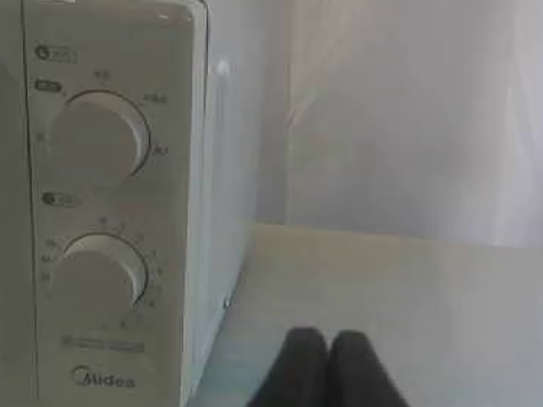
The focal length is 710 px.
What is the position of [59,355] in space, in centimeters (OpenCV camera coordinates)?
(-10.7, 7.8, 37.6)

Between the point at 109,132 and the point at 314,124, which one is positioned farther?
the point at 314,124

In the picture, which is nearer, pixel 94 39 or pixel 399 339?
pixel 94 39

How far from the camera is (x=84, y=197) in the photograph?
338 millimetres

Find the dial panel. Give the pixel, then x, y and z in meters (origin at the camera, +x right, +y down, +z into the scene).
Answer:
(104, 189), at (-0.076, -0.006, 0.336)

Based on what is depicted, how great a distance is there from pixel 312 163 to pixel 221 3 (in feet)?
1.10

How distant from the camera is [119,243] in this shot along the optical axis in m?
0.35

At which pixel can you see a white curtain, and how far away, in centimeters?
(474,52), 61.9 centimeters

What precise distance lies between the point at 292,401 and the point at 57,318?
11.76 inches

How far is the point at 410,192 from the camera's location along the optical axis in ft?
2.21

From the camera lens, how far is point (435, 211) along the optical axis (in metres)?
0.68

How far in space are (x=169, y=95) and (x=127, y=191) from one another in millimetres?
51

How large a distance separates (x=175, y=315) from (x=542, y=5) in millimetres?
430

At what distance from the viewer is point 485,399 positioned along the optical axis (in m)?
0.45

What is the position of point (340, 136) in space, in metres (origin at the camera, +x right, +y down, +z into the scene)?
(0.064, -0.063, 0.664)

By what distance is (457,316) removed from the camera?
0.55m

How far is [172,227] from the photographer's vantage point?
1.129 feet

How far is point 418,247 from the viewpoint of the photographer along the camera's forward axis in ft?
2.23

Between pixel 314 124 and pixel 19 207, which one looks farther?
pixel 314 124
